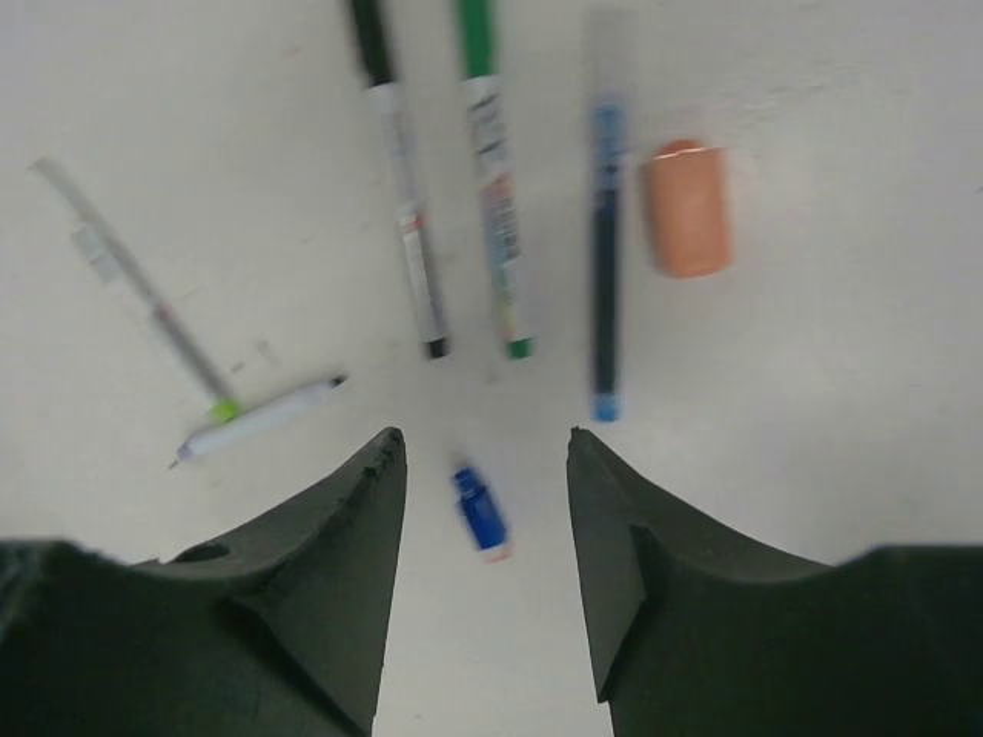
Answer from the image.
Query: Does the extended centerline of the gripper come within 1.6 in of the blue pen at (x=608, y=23)? Answer yes or no.
Result: no
Query: Does the extended centerline of the gripper come within 0.5 in of the green-capped pen at (x=483, y=85)? Answer yes or no.
Result: no
Query: Distance the end effector must still advance to come level with the green-capped pen at (x=483, y=85)? (Unit: inches)
Result: 4.8 in
Query: how much further does the gripper need to advance to be level with the blue pen at (x=608, y=23)
(Unit: inches)
Result: 5.3 in
